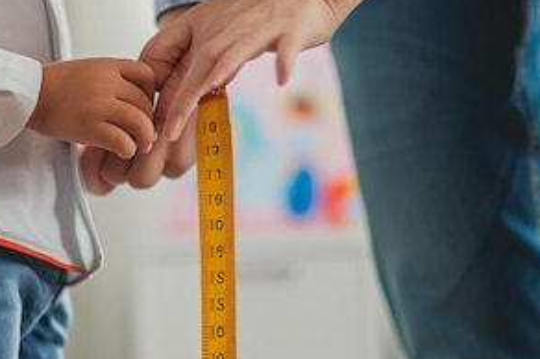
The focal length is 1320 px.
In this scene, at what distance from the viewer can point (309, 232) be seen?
2.77 metres

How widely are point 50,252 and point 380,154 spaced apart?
0.40 m

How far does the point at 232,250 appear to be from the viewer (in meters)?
1.16

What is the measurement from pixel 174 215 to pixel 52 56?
77.4 inches

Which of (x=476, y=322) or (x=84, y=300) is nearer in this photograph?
(x=476, y=322)

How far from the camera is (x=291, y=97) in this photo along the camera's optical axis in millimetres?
3128

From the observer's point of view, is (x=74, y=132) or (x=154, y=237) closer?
(x=74, y=132)

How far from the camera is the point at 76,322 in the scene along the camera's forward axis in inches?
124

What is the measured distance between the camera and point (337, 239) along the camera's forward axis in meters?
2.70

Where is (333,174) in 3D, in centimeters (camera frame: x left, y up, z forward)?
(-15, 1, 307)

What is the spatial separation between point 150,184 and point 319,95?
1.86 m

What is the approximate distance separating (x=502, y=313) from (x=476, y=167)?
15 centimetres

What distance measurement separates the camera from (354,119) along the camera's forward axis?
4.64 ft

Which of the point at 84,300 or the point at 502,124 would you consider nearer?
the point at 502,124

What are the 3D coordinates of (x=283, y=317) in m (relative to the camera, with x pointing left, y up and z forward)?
(-0.03, -0.28, 2.71)

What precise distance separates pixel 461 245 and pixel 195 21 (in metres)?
0.42

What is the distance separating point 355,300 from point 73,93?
1671 mm

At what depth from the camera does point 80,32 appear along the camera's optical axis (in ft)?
10.5

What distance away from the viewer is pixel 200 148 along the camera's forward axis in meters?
1.18

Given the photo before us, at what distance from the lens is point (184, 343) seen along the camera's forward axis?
2738 millimetres

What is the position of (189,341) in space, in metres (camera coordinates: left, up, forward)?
(0.17, -0.33, 2.74)

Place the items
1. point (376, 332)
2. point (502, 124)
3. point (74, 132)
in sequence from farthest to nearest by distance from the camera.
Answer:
point (376, 332) → point (502, 124) → point (74, 132)

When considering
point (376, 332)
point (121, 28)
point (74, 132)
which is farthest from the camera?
point (121, 28)
